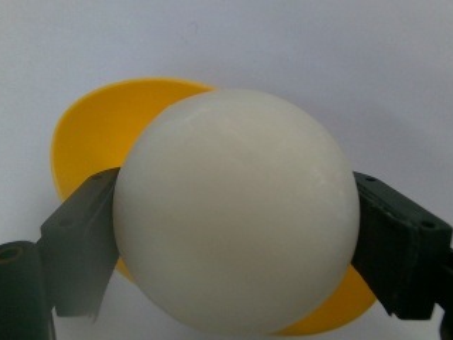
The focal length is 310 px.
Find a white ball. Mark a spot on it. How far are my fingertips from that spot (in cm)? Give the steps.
Where the fingertips would meet: pixel (226, 187), depth ≈ 11.2 cm
White ball: pixel (237, 203), depth ≈ 6.7 cm
Ahead = object depth − fingertip depth = 6.7 − 11.2 = -4.5 cm
Right of the fingertips ≈ -0.1 cm
Down from the fingertips ≈ 0.1 cm
Straight-line distance = √(ahead² + right² + down²) = √((-4.5)² + (-0.1)² + 0.1²) = 4.5 cm
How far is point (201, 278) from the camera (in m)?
0.069
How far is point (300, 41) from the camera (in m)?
0.174
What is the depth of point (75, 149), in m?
0.134
